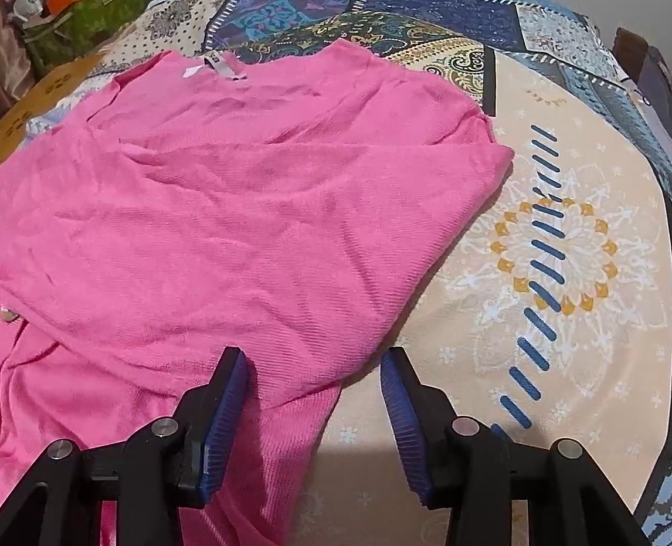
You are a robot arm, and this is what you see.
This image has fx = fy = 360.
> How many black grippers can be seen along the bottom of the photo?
There are two black grippers.
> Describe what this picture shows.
A pink knit garment lies partly folded on a patterned, patchwork-style cover, with two black grippers reaching in from the bottom.
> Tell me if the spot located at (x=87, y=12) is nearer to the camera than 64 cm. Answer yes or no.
No.
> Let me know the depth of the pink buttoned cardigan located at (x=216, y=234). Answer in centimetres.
12.9 cm.
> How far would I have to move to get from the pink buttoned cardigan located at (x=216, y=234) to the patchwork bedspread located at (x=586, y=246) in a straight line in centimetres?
14.1 cm.
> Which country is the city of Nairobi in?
Kenya
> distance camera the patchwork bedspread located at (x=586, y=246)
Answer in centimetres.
11.5 cm.
